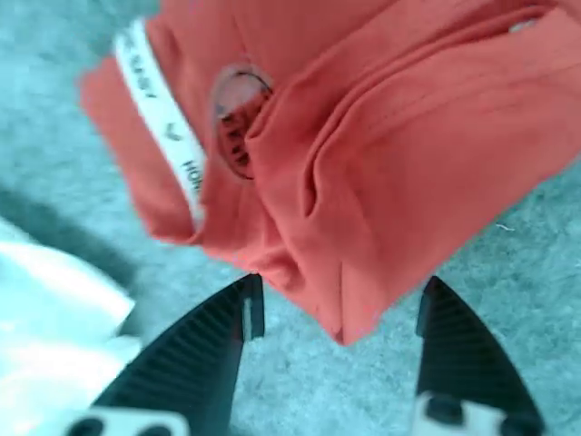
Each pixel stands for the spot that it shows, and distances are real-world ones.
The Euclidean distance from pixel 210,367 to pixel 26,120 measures 107 mm.
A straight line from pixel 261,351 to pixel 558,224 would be 133 mm long.
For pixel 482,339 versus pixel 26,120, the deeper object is pixel 26,120.
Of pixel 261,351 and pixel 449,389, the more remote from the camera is pixel 261,351.
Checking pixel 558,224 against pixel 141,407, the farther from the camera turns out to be pixel 558,224.
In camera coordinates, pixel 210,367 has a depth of 92 mm.
